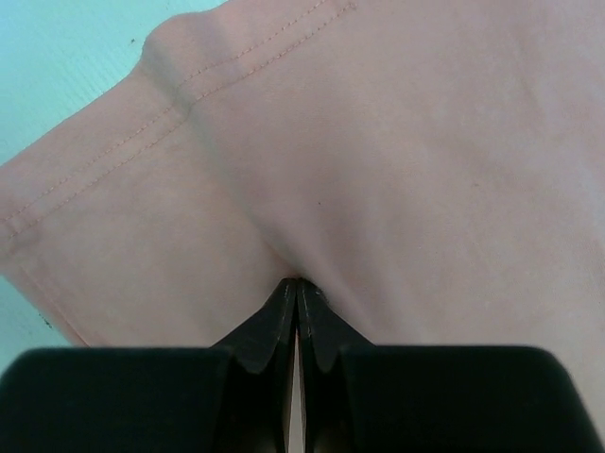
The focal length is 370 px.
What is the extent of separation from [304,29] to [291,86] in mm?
25

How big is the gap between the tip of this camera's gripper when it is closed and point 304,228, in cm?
2.8

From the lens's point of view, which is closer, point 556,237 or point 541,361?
point 541,361

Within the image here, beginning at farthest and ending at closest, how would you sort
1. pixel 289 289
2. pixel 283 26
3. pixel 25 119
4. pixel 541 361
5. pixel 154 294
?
pixel 154 294 → pixel 283 26 → pixel 25 119 → pixel 289 289 → pixel 541 361

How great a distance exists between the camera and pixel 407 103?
17.4 cm

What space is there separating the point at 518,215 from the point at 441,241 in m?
0.04

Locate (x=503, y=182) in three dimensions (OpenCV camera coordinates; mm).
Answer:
(99, -21, 179)

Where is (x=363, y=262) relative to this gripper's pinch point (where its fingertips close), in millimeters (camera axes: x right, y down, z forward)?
(32, -2, 34)

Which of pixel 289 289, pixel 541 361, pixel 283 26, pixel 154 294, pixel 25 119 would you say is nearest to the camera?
pixel 541 361

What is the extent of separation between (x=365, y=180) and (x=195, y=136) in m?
0.08

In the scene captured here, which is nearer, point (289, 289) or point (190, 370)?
point (190, 370)

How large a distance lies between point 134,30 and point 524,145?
0.18 metres

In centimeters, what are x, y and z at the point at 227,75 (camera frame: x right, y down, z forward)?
(-3.3, -6.8, 16.9)

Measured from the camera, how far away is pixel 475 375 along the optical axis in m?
0.03

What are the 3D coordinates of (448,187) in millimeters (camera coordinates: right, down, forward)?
(72, -18, 180)

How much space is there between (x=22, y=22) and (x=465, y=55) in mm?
180

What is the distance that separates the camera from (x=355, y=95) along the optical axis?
0.17 m

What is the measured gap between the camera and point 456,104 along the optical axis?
0.17m

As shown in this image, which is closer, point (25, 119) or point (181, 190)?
point (25, 119)

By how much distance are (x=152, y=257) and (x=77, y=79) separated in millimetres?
88

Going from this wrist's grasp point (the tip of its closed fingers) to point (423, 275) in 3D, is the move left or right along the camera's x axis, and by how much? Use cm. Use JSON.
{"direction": "right", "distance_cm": 6.1}

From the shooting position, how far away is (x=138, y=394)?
30mm

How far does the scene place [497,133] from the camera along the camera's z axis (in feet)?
0.57

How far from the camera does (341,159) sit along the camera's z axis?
0.17 metres

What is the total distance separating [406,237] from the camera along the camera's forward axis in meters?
0.18

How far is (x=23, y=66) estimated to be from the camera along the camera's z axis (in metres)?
0.14

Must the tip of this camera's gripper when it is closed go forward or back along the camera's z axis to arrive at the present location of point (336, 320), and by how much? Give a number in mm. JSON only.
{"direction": "back", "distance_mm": 58}
